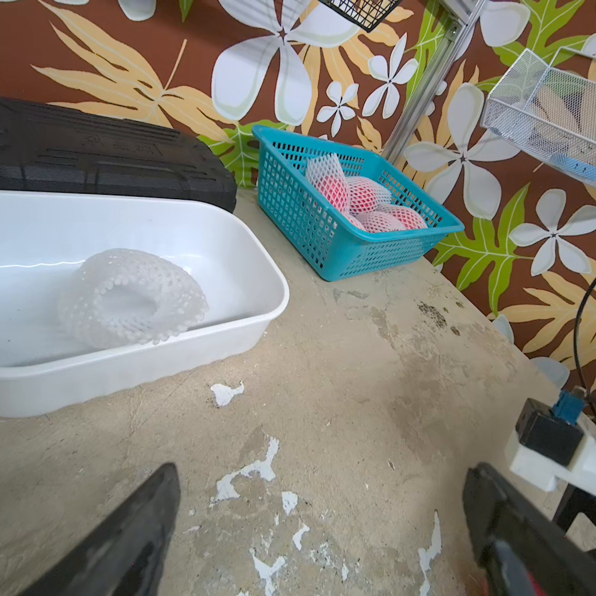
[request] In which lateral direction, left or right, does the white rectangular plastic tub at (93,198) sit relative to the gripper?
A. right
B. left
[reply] B. left
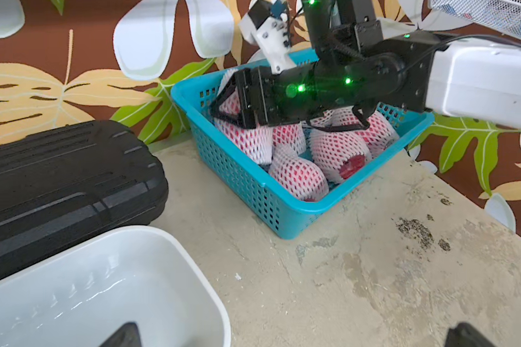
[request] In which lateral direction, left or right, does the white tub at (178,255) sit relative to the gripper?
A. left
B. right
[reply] A. left
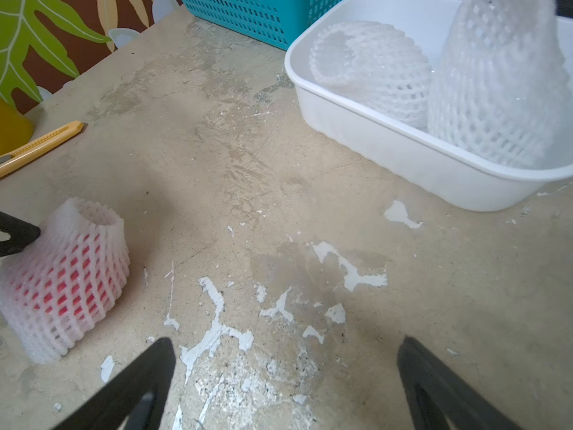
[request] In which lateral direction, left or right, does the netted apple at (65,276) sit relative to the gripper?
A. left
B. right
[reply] A. left
